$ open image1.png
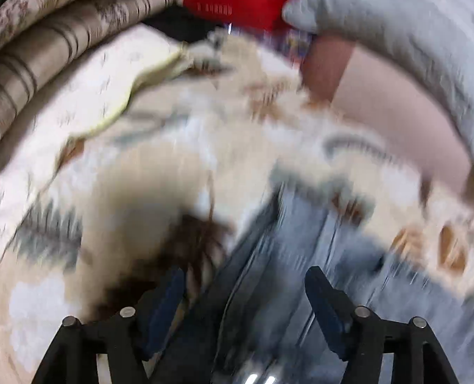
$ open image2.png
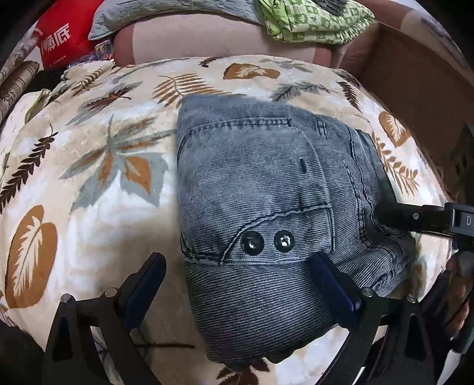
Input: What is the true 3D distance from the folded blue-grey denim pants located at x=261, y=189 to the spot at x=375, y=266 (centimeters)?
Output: about 9.7 centimeters
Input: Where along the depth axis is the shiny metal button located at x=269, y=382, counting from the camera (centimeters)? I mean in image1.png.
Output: about 10.1 centimeters
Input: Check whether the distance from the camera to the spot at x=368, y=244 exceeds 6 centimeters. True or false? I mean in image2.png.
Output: true
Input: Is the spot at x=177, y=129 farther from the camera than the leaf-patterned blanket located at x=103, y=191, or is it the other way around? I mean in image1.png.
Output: the spot at x=177, y=129
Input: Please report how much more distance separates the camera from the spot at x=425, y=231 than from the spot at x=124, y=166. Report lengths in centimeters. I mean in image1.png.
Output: about 9.5 centimeters
